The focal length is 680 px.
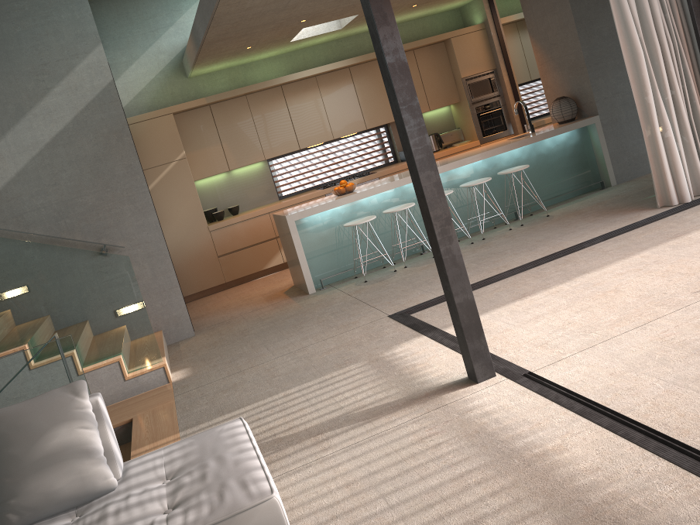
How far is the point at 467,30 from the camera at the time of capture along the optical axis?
9.96 metres

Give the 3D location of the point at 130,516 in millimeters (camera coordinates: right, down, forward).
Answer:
(-850, 979, 2738)

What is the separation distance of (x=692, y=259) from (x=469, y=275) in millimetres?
1916

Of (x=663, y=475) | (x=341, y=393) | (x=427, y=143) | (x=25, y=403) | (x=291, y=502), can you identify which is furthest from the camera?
(x=341, y=393)

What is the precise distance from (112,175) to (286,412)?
3.61m

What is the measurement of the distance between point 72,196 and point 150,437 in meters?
3.10

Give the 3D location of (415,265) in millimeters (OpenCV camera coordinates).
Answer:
(702, 33, 7408)

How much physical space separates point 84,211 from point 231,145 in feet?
9.81

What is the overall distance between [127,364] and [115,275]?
2.47 feet

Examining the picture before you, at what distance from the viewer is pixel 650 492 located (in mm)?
2637

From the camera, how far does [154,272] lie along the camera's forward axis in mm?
7049

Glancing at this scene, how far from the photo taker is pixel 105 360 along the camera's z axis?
572 cm

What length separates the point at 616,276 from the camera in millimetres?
5190

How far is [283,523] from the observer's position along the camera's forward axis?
259cm

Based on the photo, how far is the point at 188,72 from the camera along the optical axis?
29.9 feet

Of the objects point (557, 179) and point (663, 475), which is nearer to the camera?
point (663, 475)

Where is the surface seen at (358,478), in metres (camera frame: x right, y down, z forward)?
(0.04, 1.02, 3.36)

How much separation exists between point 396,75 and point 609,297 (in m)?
2.28

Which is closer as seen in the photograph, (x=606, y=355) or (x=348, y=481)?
(x=348, y=481)

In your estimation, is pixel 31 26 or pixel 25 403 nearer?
pixel 25 403

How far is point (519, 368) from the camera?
4043mm

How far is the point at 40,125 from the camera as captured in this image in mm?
6582

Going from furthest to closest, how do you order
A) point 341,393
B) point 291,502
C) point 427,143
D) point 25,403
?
point 341,393, point 427,143, point 291,502, point 25,403
